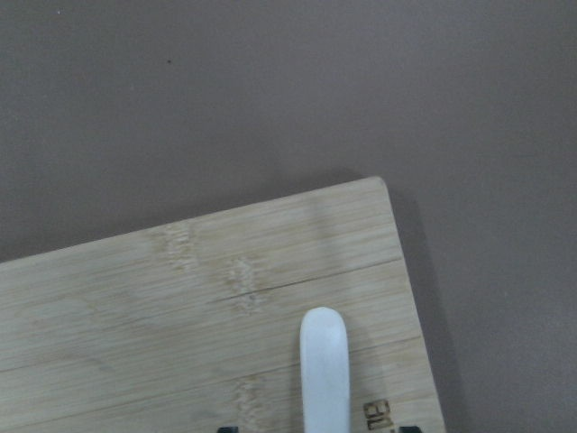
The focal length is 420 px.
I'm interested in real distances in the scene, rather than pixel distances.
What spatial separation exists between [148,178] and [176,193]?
0.046 feet

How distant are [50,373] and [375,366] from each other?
12.6 cm

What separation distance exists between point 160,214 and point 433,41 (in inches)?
5.51

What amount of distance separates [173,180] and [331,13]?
10.0cm

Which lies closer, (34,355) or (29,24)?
(34,355)

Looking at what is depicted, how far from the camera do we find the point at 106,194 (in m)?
0.181

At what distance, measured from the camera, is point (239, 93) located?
0.183 m

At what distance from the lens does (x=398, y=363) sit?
162 millimetres

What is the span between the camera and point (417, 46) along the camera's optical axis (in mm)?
183

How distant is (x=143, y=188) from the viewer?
7.14 inches

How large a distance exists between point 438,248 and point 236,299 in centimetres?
8.8

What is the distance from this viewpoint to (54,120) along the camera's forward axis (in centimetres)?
18.3

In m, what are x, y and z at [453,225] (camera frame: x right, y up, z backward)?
(0.071, -0.003, -0.180)

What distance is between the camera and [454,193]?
0.180m

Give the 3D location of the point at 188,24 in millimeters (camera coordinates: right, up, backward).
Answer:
(-44, 85, -184)

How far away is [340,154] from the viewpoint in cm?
18.1

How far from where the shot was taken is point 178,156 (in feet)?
0.596

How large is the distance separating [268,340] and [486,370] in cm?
9.5

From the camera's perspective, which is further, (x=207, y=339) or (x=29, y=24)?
(x=29, y=24)

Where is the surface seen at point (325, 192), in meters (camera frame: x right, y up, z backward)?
(0.014, 0.010, -0.165)
